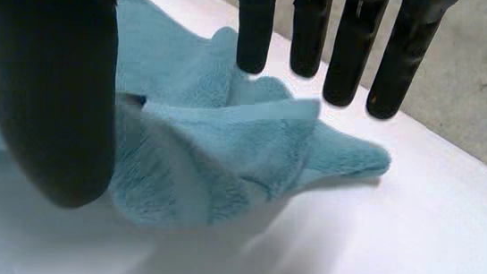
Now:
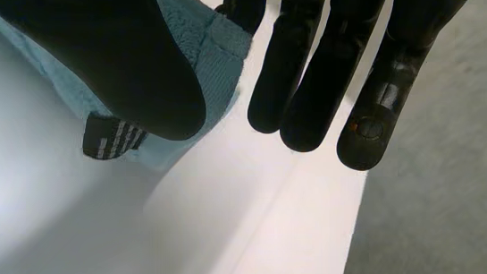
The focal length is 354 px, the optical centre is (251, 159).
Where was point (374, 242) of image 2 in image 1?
out of view
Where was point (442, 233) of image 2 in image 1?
out of view
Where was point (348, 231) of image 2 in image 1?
out of view
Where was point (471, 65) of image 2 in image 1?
out of view
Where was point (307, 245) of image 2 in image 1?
out of view
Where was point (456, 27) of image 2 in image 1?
out of view
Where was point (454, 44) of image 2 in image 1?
out of view
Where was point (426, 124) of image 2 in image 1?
out of view
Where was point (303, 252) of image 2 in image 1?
out of view
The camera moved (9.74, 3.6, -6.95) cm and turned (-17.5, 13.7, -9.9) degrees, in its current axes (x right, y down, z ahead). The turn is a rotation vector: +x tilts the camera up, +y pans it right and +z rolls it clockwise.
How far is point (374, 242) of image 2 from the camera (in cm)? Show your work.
Match in image 1: out of view, so can't triangulate
Depth ≈ 91.5 cm
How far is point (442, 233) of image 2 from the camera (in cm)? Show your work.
Match in image 1: out of view, so can't triangulate
Depth ≈ 82.5 cm
